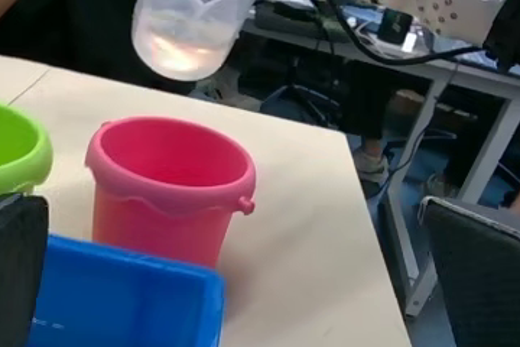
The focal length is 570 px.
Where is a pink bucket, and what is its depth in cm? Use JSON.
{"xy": [158, 195], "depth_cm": 33.5}
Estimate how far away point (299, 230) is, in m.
0.510
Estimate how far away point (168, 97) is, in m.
0.781
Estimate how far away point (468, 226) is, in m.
0.084
